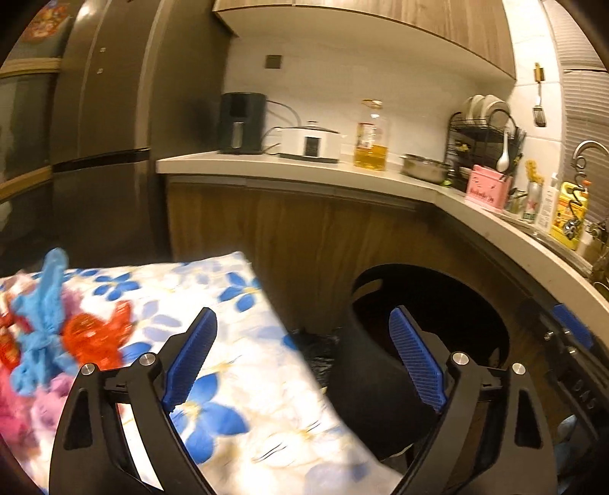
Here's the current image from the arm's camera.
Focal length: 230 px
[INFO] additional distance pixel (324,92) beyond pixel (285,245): 9.0 inches
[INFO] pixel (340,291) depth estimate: 35.2 inches
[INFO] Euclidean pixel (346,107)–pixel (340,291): 37.0 inches
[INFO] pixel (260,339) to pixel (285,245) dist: 21.9 inches
